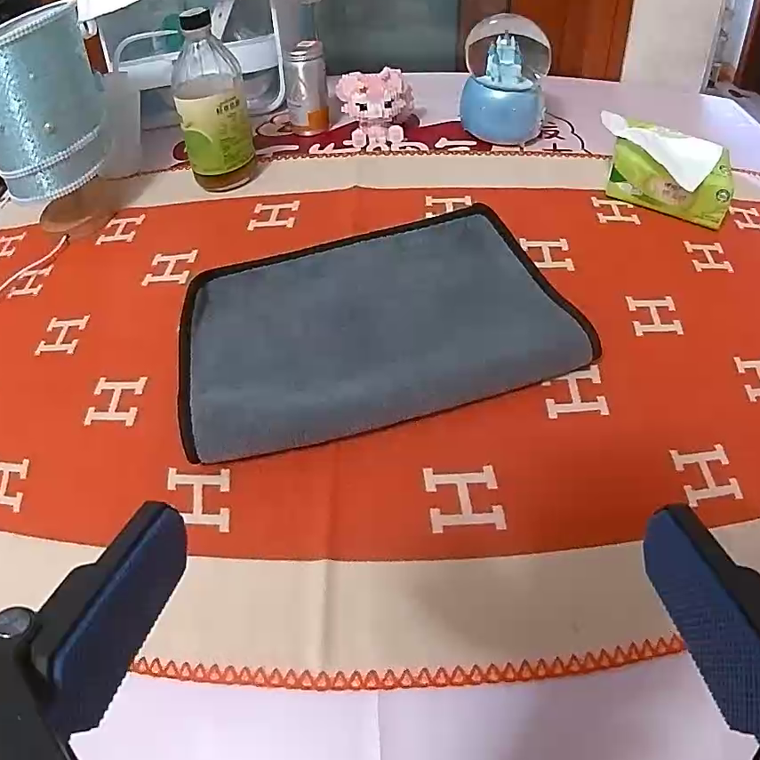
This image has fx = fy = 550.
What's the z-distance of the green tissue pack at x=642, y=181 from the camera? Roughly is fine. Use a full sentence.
The camera sees the green tissue pack at x=642, y=181 at a depth of 0.51 m.
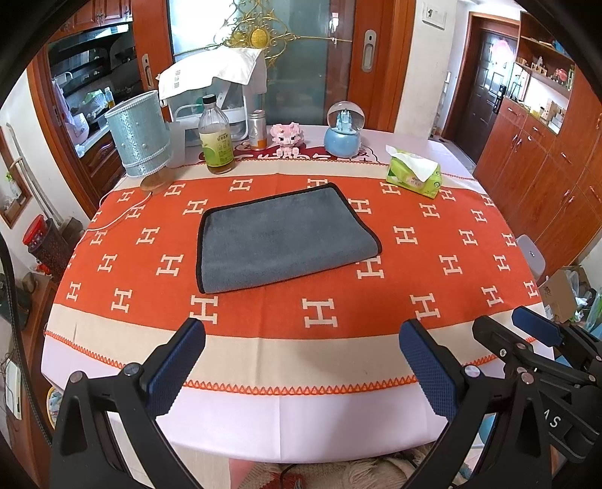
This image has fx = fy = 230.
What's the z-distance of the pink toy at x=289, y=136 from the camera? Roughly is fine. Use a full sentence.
The camera sees the pink toy at x=289, y=136 at a depth of 0.55 m.
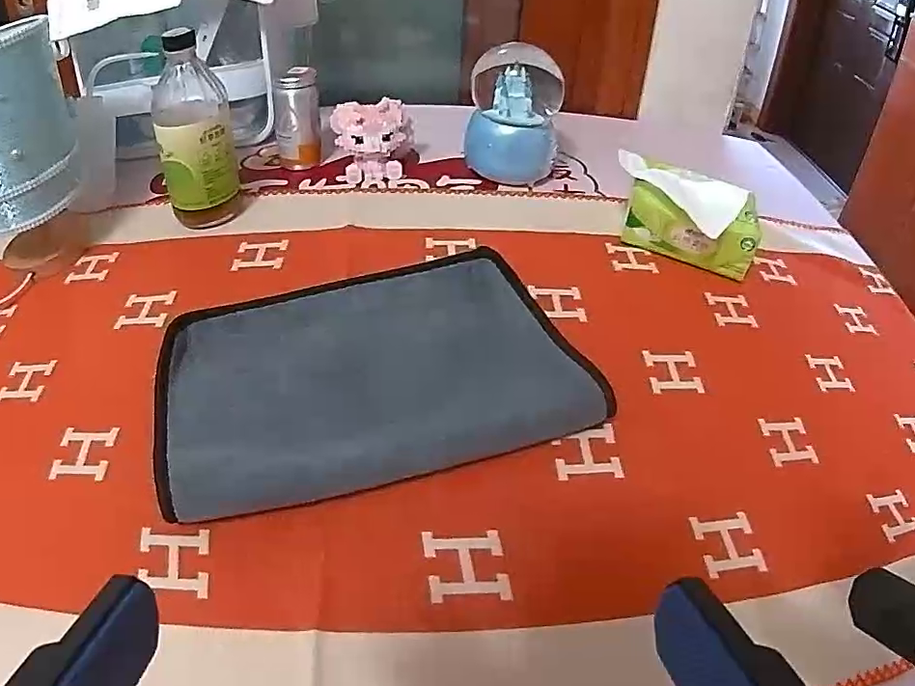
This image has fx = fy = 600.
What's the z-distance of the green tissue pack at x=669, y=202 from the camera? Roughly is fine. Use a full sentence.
The camera sees the green tissue pack at x=669, y=202 at a depth of 0.48 m.
